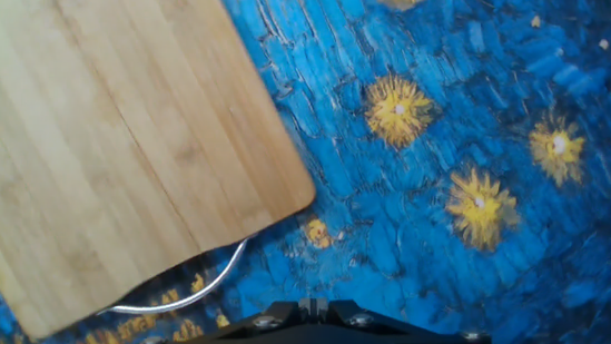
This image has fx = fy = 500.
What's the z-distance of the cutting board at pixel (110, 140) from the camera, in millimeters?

352 millimeters

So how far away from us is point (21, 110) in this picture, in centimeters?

35.2 centimeters

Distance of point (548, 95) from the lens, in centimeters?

35.6 centimeters

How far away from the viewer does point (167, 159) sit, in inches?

13.9 inches

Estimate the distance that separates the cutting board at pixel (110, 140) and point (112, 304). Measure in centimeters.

11.8 centimeters

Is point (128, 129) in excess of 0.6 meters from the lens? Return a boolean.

false

